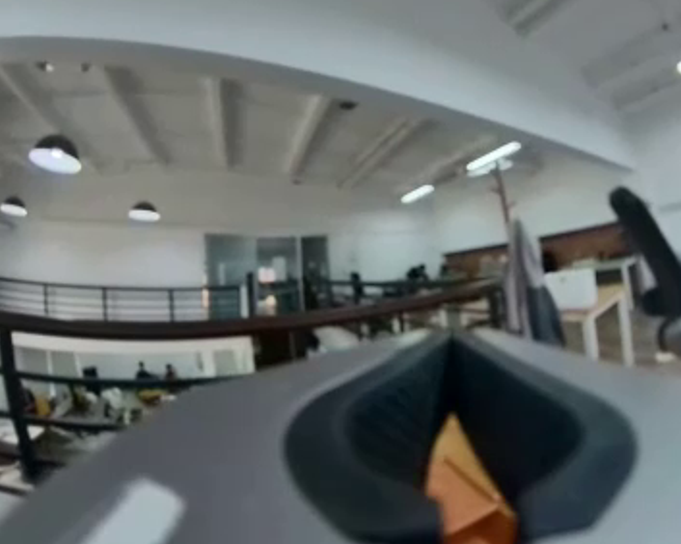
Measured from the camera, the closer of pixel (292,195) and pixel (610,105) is pixel (610,105).
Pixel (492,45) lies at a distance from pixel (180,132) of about 5.07 meters.
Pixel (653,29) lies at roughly 1.20 meters from the camera.
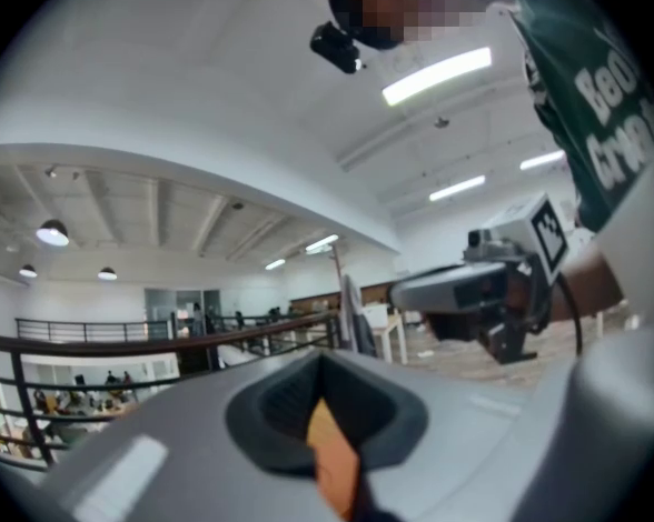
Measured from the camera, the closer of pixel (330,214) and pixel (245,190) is pixel (245,190).
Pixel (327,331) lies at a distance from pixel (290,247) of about 4.09 meters.
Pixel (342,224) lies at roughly 2.32 meters from the camera.
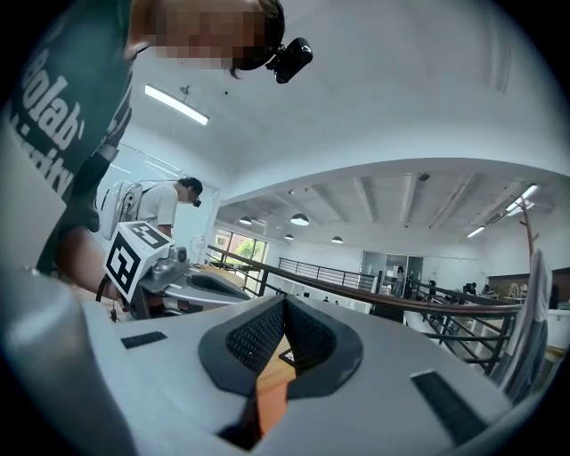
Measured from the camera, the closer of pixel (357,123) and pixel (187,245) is pixel (357,123).
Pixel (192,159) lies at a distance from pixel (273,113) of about 2.05 meters.
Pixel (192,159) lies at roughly 2.54 meters from the camera.
